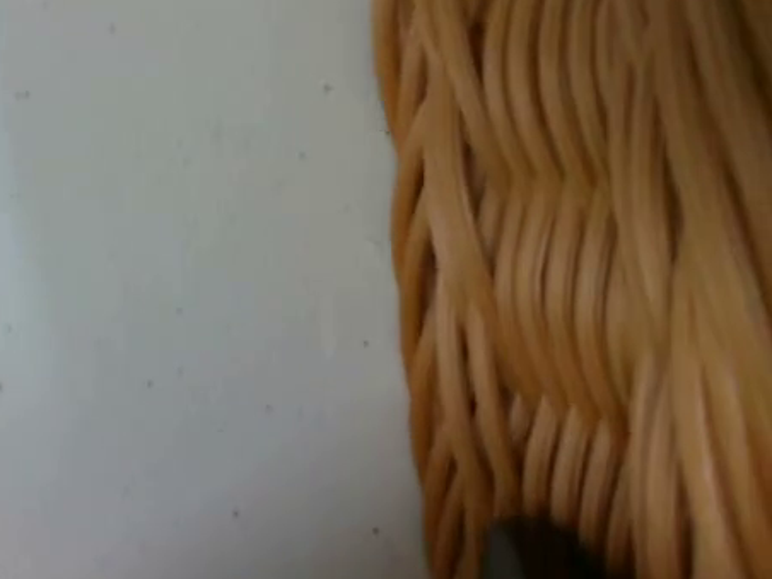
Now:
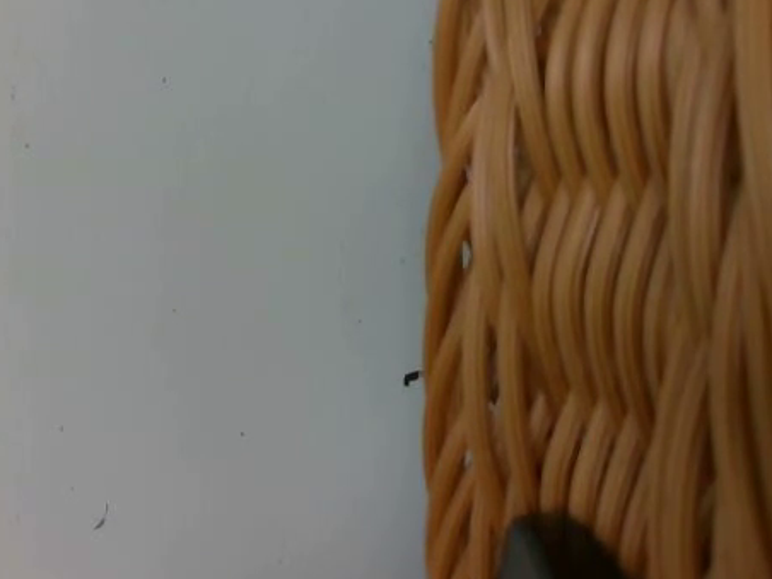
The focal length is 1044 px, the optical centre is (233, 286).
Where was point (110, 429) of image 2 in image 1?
out of view
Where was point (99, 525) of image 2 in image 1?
out of view
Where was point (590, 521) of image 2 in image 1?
on the gripper
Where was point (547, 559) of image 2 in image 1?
on the gripper
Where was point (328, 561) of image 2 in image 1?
out of view
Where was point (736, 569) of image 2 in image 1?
on the gripper
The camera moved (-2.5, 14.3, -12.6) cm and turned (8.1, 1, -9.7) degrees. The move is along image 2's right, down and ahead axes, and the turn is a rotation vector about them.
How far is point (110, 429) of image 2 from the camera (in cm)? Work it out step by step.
Same point in image 1: out of view, so can't triangulate
Depth ≈ 23.7 cm
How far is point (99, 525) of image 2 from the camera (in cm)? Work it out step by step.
Same point in image 1: out of view, so can't triangulate
Depth ≈ 23.7 cm
